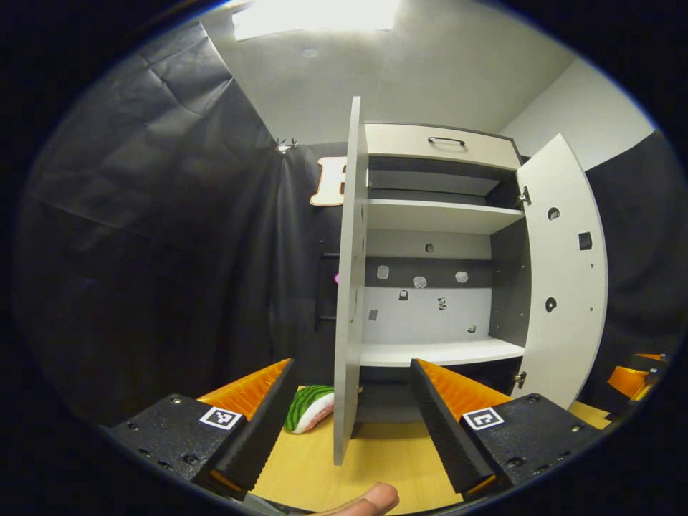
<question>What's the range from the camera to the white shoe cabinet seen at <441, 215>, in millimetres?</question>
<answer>Looks like 603 mm.</answer>
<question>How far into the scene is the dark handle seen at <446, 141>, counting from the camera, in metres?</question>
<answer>It's 0.540 m away.</answer>
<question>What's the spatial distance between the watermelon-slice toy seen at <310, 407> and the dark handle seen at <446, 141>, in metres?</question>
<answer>About 0.984 m.</answer>
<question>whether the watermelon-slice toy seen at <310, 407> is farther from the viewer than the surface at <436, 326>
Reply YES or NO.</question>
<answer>NO</answer>
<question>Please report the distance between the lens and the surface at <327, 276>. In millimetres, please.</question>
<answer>949 mm from the camera.</answer>
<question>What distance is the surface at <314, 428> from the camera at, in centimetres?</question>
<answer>Roughly 52.3 cm from the viewpoint.</answer>
